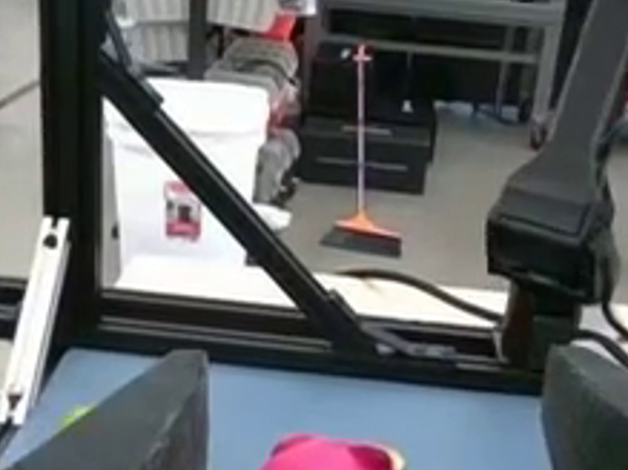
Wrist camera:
Length of the straight line joining the point at column 322, row 55 and the point at column 411, row 98? Answer in metres. No need to be exact. Answer: I'd say 0.4 metres.
Which is closer to the camera if you compare the point at column 411, row 98 and the point at column 141, row 1? Answer: The closer one is the point at column 141, row 1.
How far from the camera would you say the point at column 268, row 161 is? Answer in metres. No need to be exact. Answer: It's roughly 3.0 metres from the lens.
How far from the camera would you say the point at column 322, row 55 is? Answer in metres. No need to be exact. Answer: It's 3.7 metres away.
Estimate the distance from the camera to the point at column 377, row 144. Answer in metres. No need to be exact. Answer: The camera is 3.6 metres from the point at column 377, row 144.
What's the distance to the point at column 368, row 55 from the camera position? Answer in metres. No need to be exact. Answer: I'd estimate 3.7 metres.
